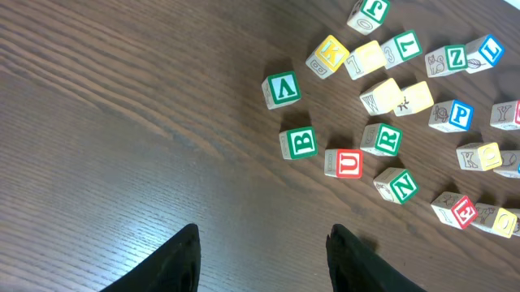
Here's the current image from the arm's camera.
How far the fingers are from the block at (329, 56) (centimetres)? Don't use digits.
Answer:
twenty-four centimetres
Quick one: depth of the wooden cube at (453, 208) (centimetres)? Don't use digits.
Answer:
thirty centimetres
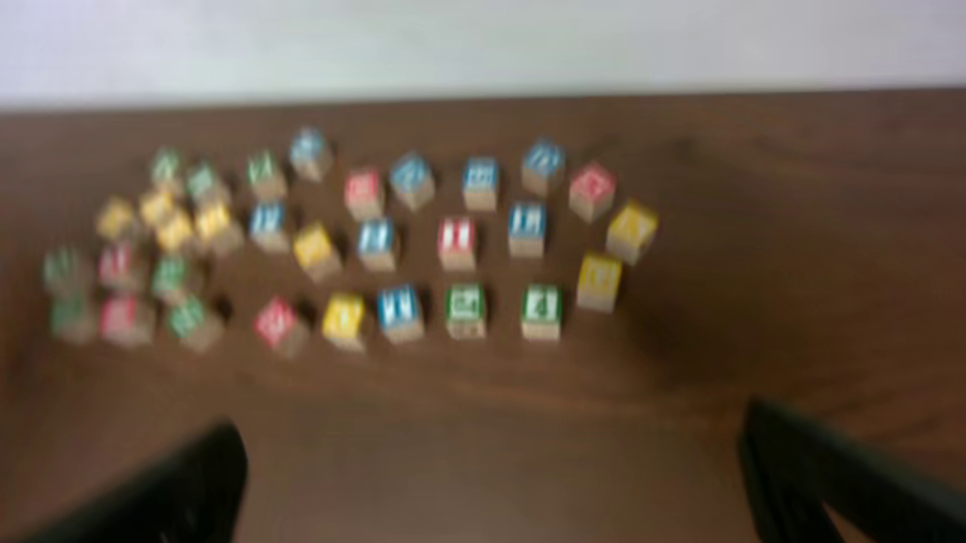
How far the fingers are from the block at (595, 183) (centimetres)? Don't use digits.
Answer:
thirty-eight centimetres
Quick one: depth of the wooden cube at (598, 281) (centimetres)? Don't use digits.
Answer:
thirty-nine centimetres
